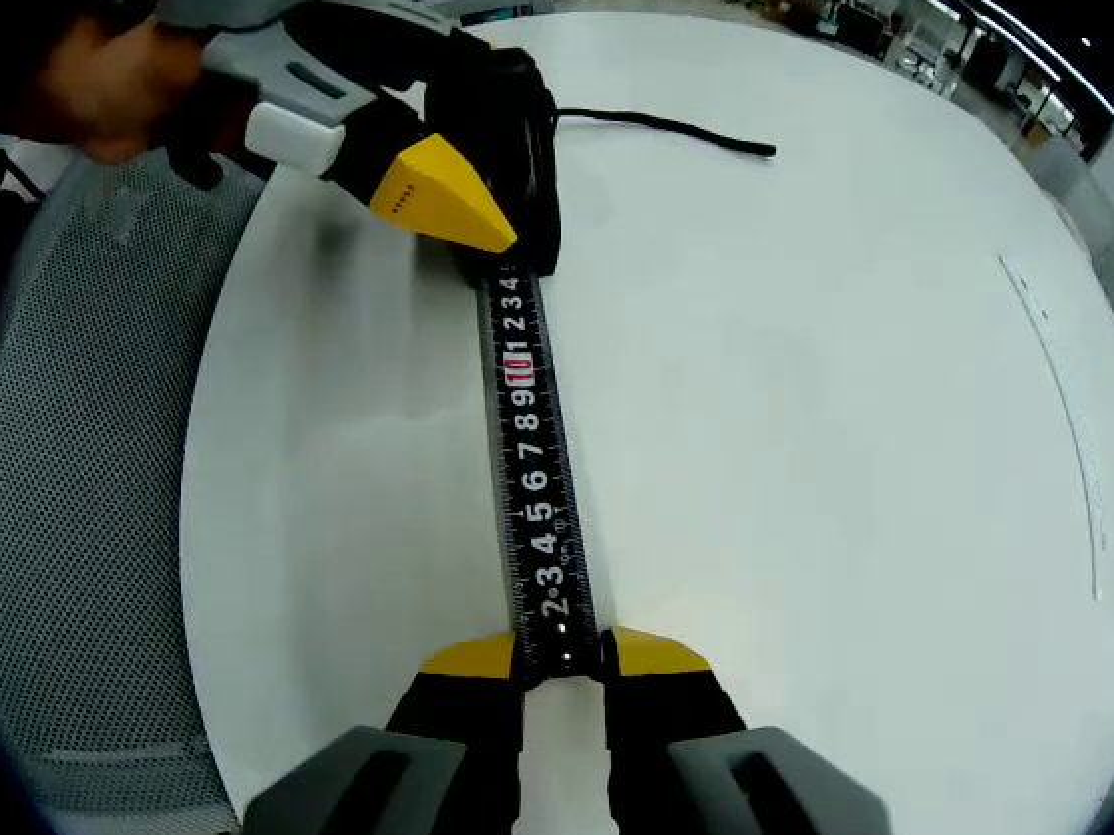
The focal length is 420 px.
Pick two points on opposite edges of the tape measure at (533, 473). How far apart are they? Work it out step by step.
Real span ≈ 2.3 cm
Opposite edges: (496, 478), (569, 470)
Apparent span = √((569 − 496)² + (478 − 470)²) = 73 px
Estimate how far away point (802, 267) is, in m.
0.170
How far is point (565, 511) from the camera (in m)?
0.125
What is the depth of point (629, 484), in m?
0.140
